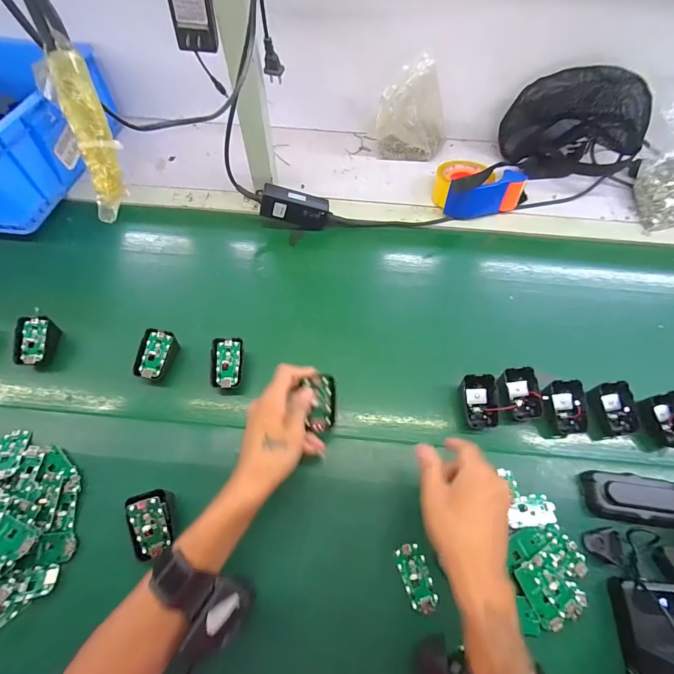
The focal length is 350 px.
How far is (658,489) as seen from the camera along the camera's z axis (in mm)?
410

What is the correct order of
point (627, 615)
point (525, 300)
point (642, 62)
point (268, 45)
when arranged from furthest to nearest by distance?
1. point (642, 62)
2. point (525, 300)
3. point (268, 45)
4. point (627, 615)

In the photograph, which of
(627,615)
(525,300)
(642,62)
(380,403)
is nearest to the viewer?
(627,615)

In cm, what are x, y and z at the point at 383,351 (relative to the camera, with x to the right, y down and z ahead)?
(9.7, 3.1, 73.3)

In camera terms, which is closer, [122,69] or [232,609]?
[232,609]

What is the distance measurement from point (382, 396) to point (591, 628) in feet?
1.452

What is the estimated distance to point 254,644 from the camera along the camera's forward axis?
371 mm

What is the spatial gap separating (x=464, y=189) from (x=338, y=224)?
0.230m

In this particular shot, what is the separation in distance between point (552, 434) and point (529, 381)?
7.6 centimetres

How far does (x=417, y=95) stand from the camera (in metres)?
0.660

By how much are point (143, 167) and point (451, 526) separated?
830 mm

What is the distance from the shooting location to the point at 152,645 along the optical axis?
0.292 m

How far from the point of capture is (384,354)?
0.734m

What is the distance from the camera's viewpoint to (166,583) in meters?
0.298

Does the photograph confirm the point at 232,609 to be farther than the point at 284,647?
No

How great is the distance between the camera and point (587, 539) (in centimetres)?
40.4

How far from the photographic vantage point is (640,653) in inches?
13.38

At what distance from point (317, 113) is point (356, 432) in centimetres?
84.6

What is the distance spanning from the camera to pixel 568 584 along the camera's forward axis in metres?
0.382

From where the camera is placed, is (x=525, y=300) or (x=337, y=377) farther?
(x=337, y=377)

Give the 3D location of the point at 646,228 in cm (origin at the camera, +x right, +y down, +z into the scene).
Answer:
(59.0, -20.6, 66.0)

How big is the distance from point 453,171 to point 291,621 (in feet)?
2.424

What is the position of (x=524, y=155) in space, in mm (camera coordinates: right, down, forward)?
(396, -384, 734)
